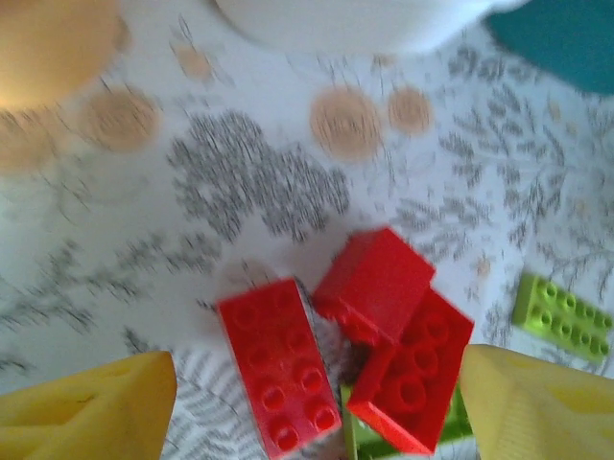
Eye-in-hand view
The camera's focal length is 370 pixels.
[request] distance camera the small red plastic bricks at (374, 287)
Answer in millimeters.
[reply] Close to 150 millimeters.
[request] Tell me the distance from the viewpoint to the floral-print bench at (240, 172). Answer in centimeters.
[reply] Looks like 17 centimeters.
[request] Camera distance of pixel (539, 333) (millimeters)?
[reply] Looks like 205 millimeters.
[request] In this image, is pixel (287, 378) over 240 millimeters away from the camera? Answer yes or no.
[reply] no
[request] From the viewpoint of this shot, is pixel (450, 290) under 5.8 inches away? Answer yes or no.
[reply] no
